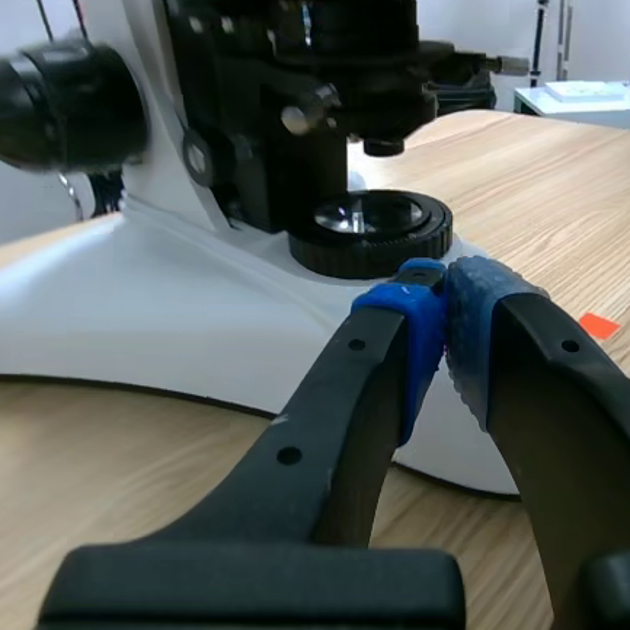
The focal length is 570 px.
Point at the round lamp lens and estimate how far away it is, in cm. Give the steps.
Location: (373, 229)
Endpoints: (290, 234), (451, 234)
Apparent size = 451 - 290 = 161 px
Real size ≈ 6.0 cm
Distance from the camera = focal length * real size / apparent size = 570 * 6.0 / 161 = 21.2 cm
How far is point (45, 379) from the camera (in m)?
0.28
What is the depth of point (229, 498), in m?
0.06
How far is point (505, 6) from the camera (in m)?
2.38
